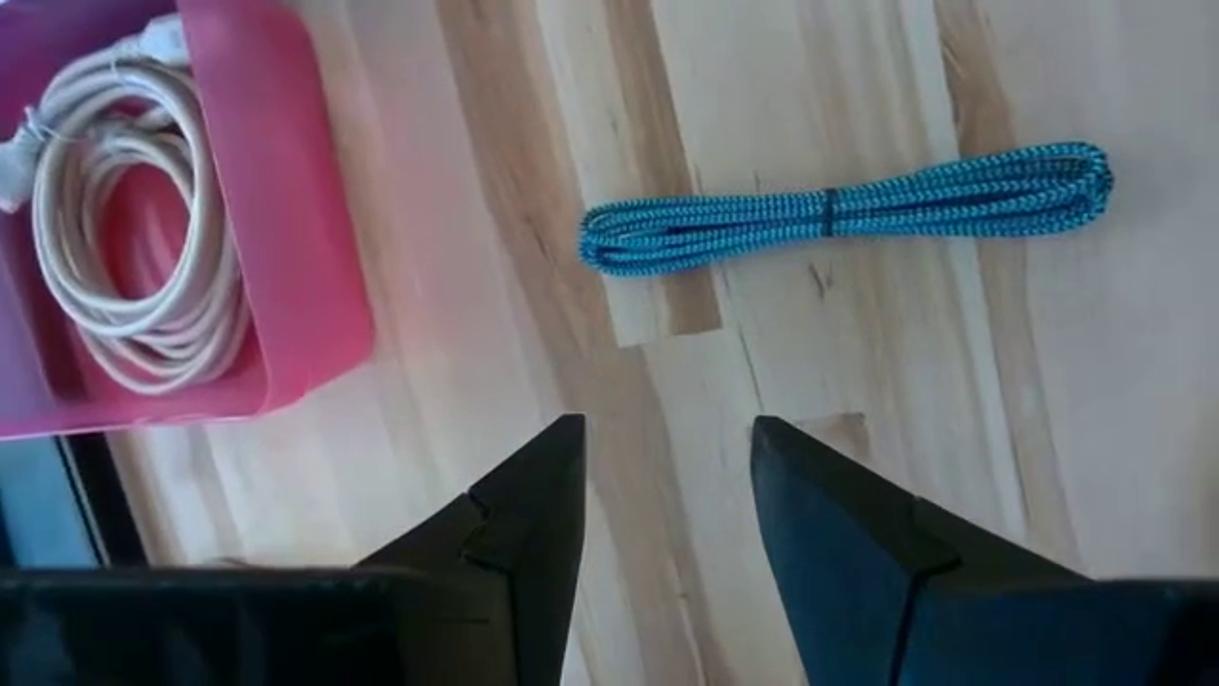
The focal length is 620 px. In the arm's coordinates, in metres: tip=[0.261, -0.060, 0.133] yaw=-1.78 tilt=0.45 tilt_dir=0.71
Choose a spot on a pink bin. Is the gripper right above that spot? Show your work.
Pink bin: pixel (286, 227)
Spot straight below the gripper: (768, 370)
Gap right in the picture ~ -0.188 m
Gap up in the picture ~ 0.057 m
Picture right, in the arm's axes = (cos(yaw), sin(yaw)) = (cos(-1.78), sin(-1.78)) = (-0.208, -0.978)
Picture up, in the arm's axes = (-sin(yaw), cos(yaw)) = (0.978, -0.208)
Move = gap right * picture right + gap up * picture up = -0.188 * (-0.208, -0.978) + 0.057 * (0.978, -0.208) = (0.095, 0.172) m
New position = tip + move = (0.261, -0.060) + (0.095, 0.172) = (0.356, 0.112) m
Distance to move = sqrt(0.095**2 + 0.172**2) = 0.196 m
Lined up (within 0.02 m)? 0.196 >= 0.02, so no
